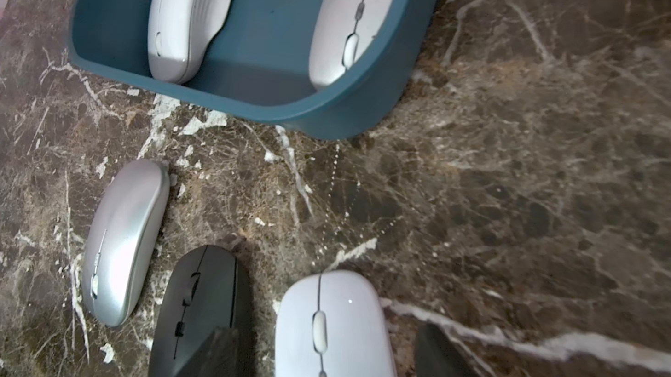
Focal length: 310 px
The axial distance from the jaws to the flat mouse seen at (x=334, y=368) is 2.0 cm.
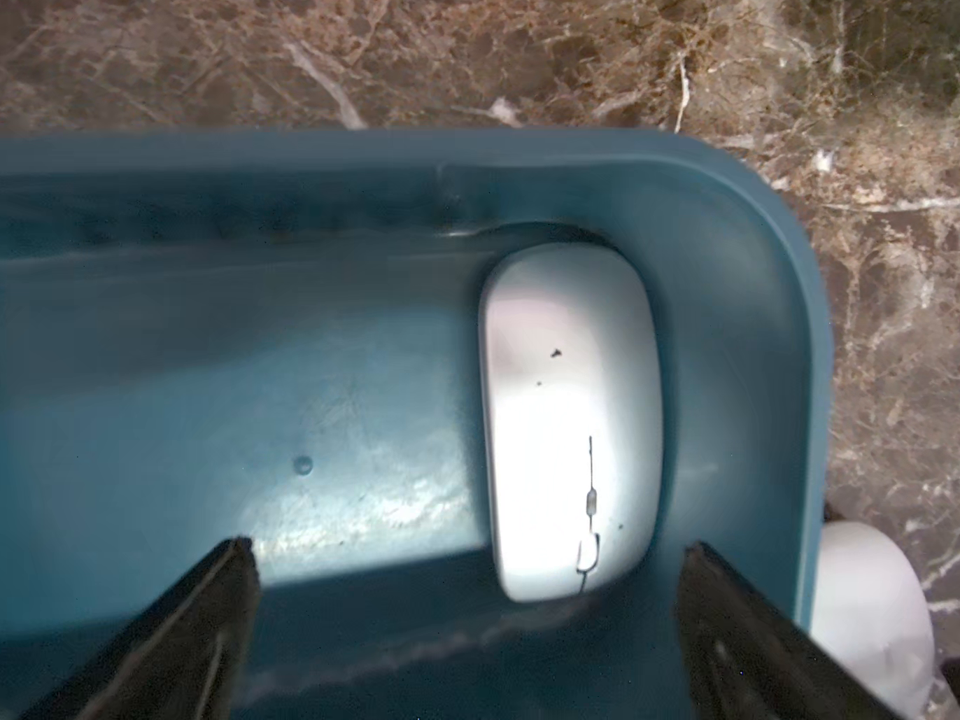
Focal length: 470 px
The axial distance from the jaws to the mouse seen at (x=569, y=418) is 4.5 cm.
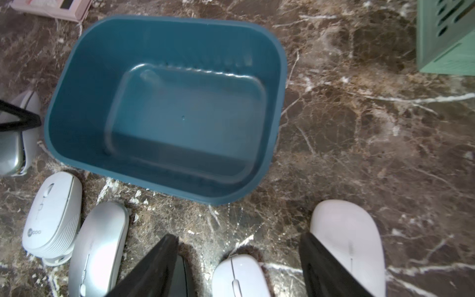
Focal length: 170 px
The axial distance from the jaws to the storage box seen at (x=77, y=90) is 14.2 cm.
